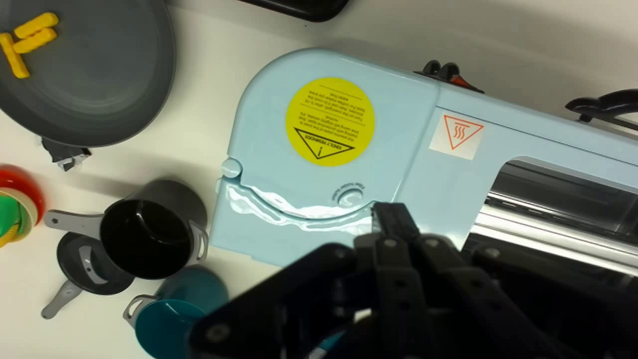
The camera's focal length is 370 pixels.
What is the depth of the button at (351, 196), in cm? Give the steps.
Real span ≈ 2.0 cm
Opposite edges: (337, 202), (362, 193)
Apparent span = √((362 − 337)² + (202 − 193)²) = 27 px
Distance from the camera = focal length × real span ÷ apparent span = 370 × 2.0 ÷ 27 = 27.4 cm
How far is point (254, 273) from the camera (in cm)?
56.5
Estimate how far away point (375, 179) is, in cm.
27.6
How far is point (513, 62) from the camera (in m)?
0.443
